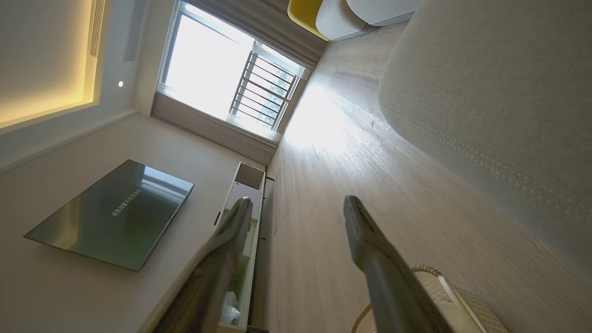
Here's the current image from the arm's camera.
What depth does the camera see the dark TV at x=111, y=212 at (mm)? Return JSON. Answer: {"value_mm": 1720}
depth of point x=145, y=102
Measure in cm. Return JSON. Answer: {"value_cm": 315.2}
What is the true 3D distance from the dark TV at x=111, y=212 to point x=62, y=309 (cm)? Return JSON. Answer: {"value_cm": 70.5}
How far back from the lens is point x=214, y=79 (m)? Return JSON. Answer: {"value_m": 3.326}
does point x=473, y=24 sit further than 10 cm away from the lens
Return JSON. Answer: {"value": true}
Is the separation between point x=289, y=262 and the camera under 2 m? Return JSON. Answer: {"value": true}
